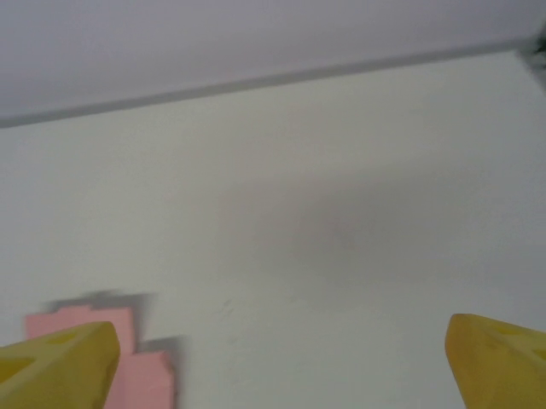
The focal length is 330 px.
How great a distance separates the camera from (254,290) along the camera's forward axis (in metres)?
0.272

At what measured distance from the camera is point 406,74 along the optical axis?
38.3 centimetres

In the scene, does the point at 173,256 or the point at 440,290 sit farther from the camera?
the point at 173,256

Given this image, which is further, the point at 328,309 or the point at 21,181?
the point at 21,181

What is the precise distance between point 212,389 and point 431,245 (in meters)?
0.202

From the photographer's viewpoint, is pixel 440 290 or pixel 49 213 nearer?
pixel 440 290

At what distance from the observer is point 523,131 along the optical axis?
319 millimetres

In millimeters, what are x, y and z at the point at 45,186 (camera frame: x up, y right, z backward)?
(20, -254, -366)

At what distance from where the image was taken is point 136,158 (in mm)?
369

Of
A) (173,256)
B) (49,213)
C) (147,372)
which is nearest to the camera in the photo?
(147,372)

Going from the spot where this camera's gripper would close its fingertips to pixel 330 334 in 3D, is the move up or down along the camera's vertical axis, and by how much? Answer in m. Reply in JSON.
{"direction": "down", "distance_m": 0.061}

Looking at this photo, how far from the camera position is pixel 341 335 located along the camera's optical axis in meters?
0.245

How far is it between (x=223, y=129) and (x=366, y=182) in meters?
0.170

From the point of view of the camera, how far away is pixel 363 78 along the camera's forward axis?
388 mm

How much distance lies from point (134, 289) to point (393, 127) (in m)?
0.294

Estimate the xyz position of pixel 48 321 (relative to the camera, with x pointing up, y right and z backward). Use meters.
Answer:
(-0.100, -0.193, -0.281)

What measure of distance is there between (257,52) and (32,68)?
0.267m

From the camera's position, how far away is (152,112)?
406 millimetres

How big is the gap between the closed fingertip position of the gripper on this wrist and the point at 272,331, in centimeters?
17.1

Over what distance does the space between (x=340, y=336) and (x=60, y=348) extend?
0.206 m

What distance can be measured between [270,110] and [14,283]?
0.308 meters

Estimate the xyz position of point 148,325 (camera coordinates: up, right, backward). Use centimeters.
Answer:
(-9.8, -10.2, -26.8)

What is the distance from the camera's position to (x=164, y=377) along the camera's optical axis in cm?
24.6

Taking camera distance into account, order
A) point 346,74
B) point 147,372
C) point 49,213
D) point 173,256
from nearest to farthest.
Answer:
1. point 147,372
2. point 173,256
3. point 49,213
4. point 346,74

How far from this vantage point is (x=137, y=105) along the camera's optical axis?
41.9 cm

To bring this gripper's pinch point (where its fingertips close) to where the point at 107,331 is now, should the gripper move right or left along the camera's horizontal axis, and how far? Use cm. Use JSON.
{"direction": "left", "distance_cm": 4.7}

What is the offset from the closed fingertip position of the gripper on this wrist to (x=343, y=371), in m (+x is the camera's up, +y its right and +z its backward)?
(-0.082, 0.047, -0.139)
